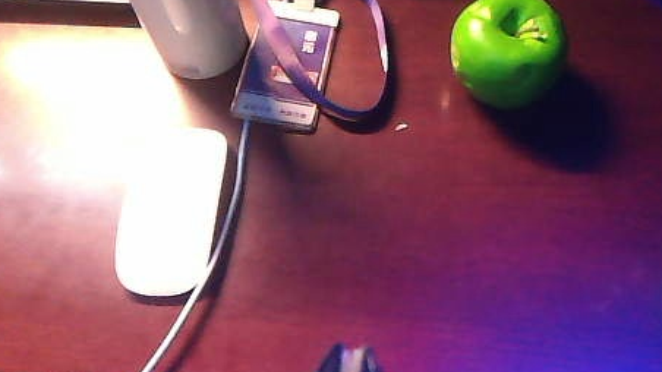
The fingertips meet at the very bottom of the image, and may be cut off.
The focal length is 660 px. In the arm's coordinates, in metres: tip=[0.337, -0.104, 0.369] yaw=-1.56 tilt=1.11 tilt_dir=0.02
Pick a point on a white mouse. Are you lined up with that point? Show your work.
White mouse: pixel (176, 177)
Where the gripper would land if lowered straight down: below the picture
Error right in the picture: about -0.152 m
Error up in the picture: about 0.175 m
Picture right, in the arm's axes = (cos(yaw), sin(yaw)) = (cos(-1.56), sin(-1.56)) = (0.011, -1.000)
Picture up, in the arm's axes = (-sin(yaw), cos(yaw)) = (1.000, 0.011)
Move = error right * picture right + error up * picture up = -0.152 * (0.011, -1.000) + 0.175 * (1.000, 0.011) = (0.173, 0.154) m
Target = tip + move = (0.337, -0.104) + (0.173, 0.154) = (0.510, 0.050) m
Length of the move = sqrt(0.173^2 + 0.154^2) = 0.232 m
Lined up (within 0.02 m)? 0.232 >= 0.02, so no
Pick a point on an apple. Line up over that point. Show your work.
Apple: pixel (508, 34)
Where the gripper would land if lowered straight down: below the picture
Error right in the picture: about 0.067 m
Error up in the picture: about 0.263 m
Picture right, in the arm's axes = (cos(yaw), sin(yaw)) = (cos(-1.56), sin(-1.56)) = (0.011, -1.000)
Picture up, in the arm's axes = (-sin(yaw), cos(yaw)) = (1.000, 0.011)
Move = error right * picture right + error up * picture up = 0.067 * (0.011, -1.000) + 0.263 * (1.000, 0.011) = (0.264, -0.064) m
Target = tip + move = (0.337, -0.104) + (0.264, -0.064) = (0.601, -0.168) m
Length of the move = sqrt(0.264^2 + (-0.064)^2) = 0.272 m
Already lined up (within 0.02 m)? 0.272 >= 0.02, so no
